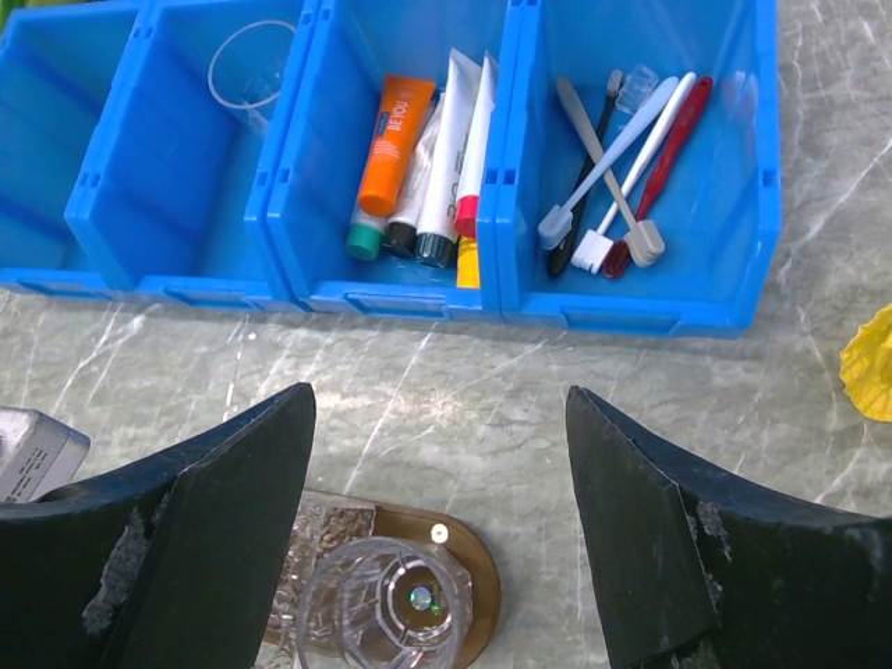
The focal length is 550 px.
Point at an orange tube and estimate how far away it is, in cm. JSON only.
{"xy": [407, 96], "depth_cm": 46.5}
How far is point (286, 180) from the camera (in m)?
0.369
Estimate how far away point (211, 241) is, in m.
0.499
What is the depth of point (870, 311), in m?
0.365
